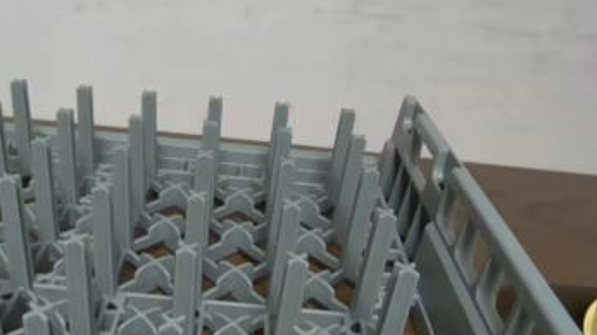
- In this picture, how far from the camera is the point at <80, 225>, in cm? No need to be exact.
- 38 cm.
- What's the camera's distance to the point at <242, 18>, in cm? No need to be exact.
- 57 cm.
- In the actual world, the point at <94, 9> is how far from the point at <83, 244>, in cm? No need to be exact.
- 37 cm.
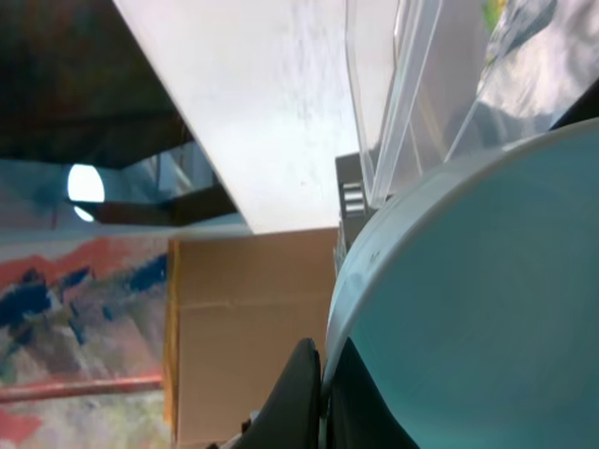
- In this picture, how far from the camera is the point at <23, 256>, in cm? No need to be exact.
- 138 cm.
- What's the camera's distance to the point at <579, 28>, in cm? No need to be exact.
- 14 cm.
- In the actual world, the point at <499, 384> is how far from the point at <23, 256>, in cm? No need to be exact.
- 159 cm.
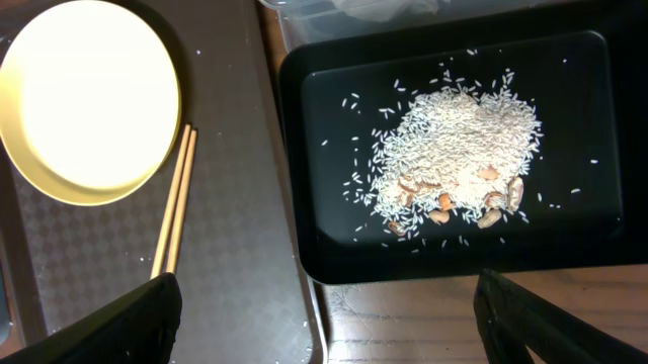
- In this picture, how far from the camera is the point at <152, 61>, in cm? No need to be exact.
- 30 cm.
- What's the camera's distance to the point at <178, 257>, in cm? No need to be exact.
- 31 cm.
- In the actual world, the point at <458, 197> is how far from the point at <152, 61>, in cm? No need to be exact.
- 30 cm.
